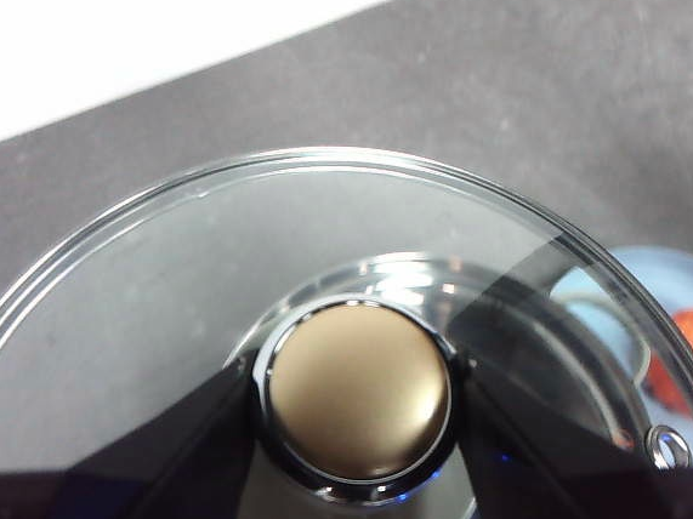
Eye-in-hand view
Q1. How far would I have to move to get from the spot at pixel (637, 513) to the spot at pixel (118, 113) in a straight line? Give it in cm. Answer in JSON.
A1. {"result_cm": 70.2}

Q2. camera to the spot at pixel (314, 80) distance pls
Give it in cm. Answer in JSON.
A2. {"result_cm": 67.1}

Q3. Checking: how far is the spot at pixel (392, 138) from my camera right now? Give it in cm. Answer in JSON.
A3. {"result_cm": 60.8}

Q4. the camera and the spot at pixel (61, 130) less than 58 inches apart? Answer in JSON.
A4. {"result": true}

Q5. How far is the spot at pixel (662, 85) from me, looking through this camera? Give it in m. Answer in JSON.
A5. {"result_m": 0.627}

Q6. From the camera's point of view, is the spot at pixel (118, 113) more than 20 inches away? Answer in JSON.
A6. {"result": true}

